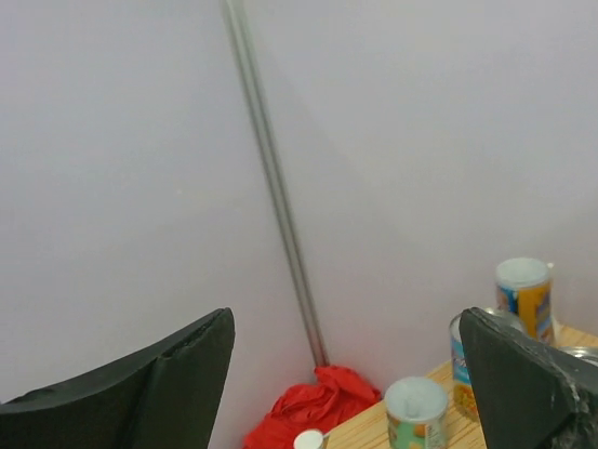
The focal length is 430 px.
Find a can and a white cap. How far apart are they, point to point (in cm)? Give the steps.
Can: at (414, 400), depth ≈ 45.9 cm
White cap: at (308, 443), depth ≈ 50.5 cm
Difference in the image plane ≈ 13.6 cm
Depth difference = 50.5 - 45.9 = 4.6 cm
Distance = sqrt(difference in the image plane^2 + depth difference^2) = sqrt(13.6^2 + 4.6^2) = 14.4 cm
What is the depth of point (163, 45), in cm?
73.5
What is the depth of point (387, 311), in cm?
90.6
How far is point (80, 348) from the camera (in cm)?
68.0
